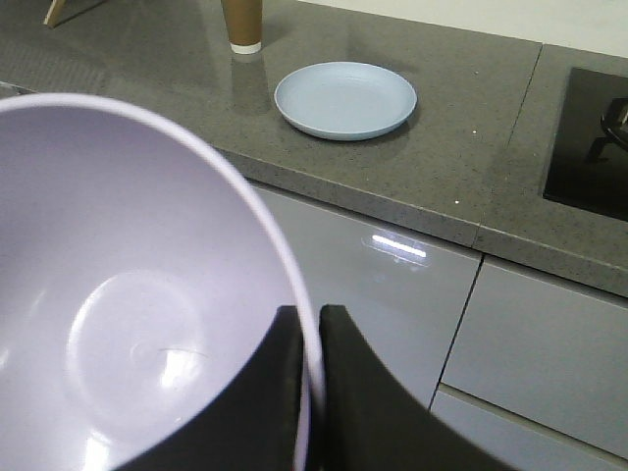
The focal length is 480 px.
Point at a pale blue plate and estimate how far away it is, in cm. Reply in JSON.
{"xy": [335, 100], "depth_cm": 79.8}
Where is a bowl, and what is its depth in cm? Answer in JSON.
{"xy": [149, 270], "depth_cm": 16.2}
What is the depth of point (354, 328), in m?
0.103
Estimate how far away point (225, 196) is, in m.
0.134
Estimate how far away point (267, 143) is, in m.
0.717
